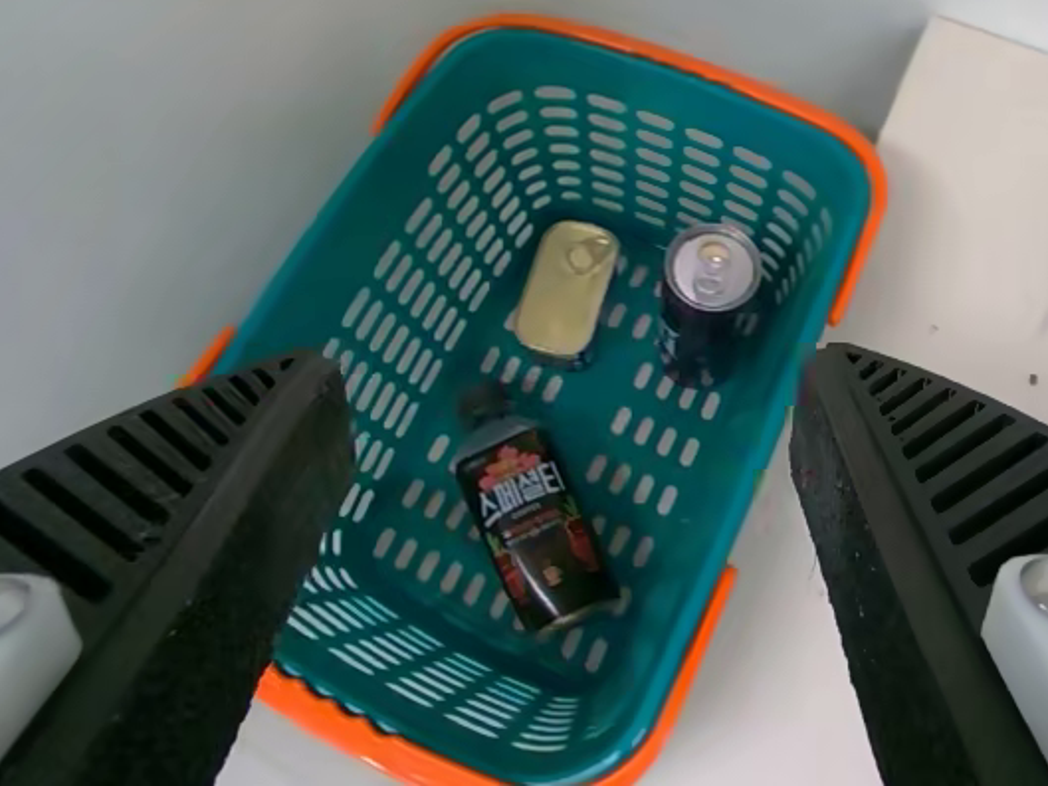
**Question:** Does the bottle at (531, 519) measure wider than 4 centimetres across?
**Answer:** yes

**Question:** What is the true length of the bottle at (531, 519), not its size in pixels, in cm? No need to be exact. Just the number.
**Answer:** 16

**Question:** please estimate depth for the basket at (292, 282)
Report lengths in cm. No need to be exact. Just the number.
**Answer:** 39

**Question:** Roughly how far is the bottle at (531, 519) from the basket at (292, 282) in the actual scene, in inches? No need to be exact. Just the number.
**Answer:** 8

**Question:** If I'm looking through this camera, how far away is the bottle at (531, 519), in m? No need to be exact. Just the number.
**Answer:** 0.47

